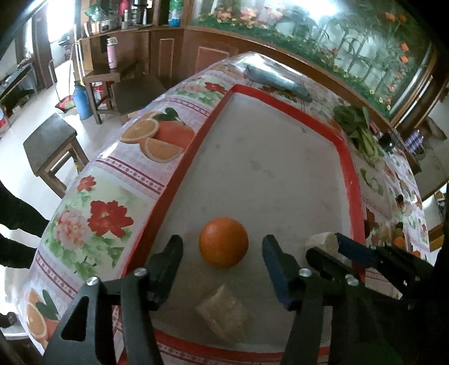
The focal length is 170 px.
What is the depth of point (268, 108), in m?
0.23
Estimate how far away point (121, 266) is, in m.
0.11
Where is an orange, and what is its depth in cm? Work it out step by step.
Pixel: (224, 241)
Endpoints: (220, 217), (227, 268)
Apparent size = √((227 − 220)² + (268 − 217)²) = 51 px
True size ≈ 3.4 cm
Distance = focal length × true size ÷ apparent size = 170 × 3.4 ÷ 51 = 11.3 cm
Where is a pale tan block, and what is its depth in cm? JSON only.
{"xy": [222, 313], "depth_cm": 8.7}
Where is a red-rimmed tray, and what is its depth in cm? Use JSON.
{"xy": [354, 180], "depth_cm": 18.2}
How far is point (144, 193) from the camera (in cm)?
13.9
